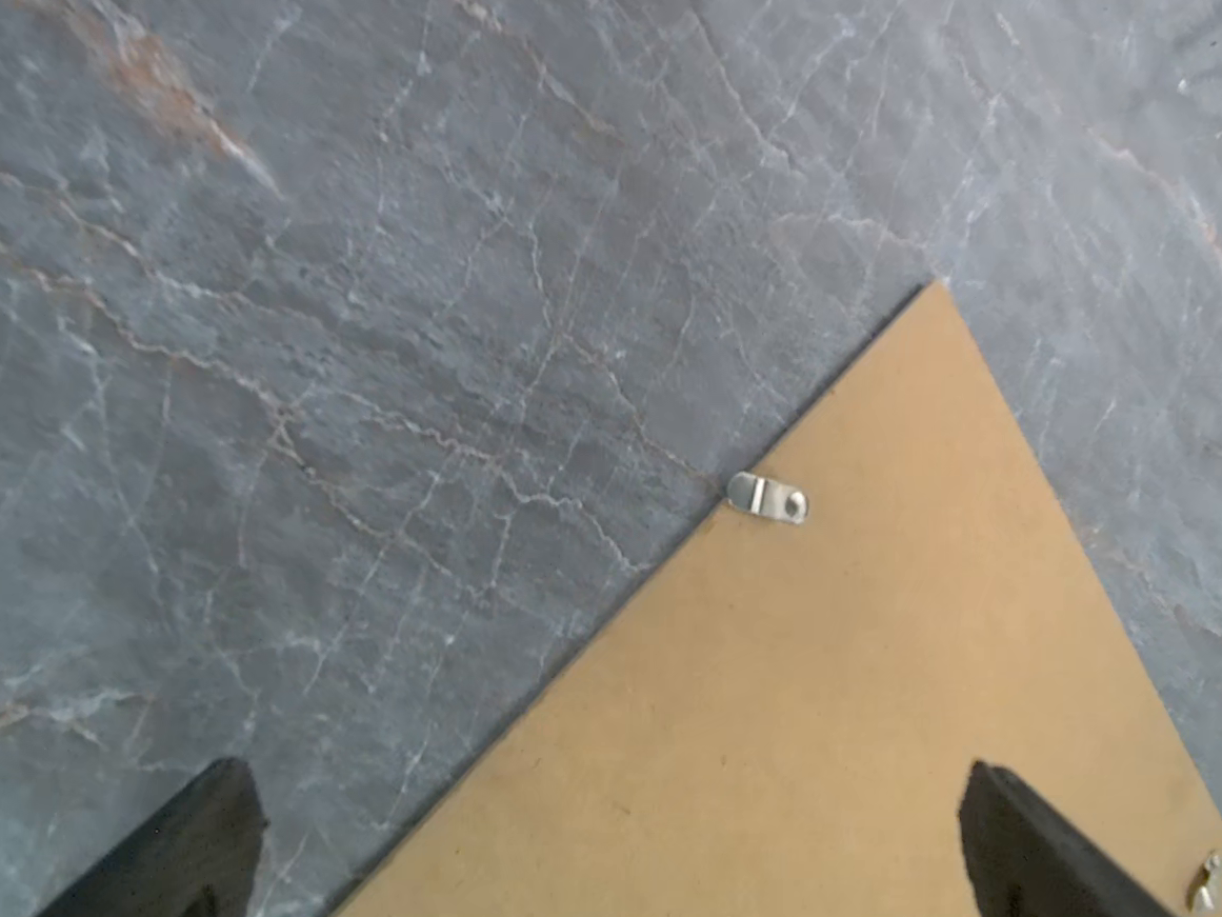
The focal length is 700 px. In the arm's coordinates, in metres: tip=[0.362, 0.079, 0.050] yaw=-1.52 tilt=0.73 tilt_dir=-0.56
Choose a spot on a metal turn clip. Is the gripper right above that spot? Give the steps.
Metal turn clip: at (770, 498)
Going straight down, the gripper lands at: (504, 707)
Gap right in the picture ≈ 0.061 m
Gap up in the picture ≈ 0.035 m
Picture right, in the arm's axes = (cos(yaw), sin(yaw)) = (cos(-1.52), sin(-1.52)) = (0.051, -0.999)
Picture up, in the arm's axes = (-sin(yaw), cos(yaw)) = (0.999, 0.051)
Move = gap right × picture right + gap up × picture up = 0.061 × (0.051, -0.999) + 0.035 × (0.999, 0.051) = (0.038, -0.059) m
New position = tip + move = (0.362, 0.079) + (0.038, -0.059) = (0.400, 0.020) m
Length of the move = √(0.038² + (-0.059)²) = 0.070 m
Lined up (within 0.02 m)? 0.070 ≥ 0.02, so no
